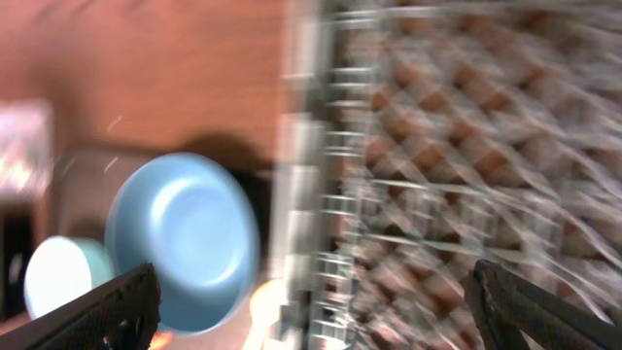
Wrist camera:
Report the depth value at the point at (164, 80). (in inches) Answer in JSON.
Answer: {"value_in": 16.7}
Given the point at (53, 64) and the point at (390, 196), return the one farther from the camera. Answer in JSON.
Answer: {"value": "point at (53, 64)"}
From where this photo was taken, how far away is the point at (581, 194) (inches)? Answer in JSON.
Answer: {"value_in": 10.4}
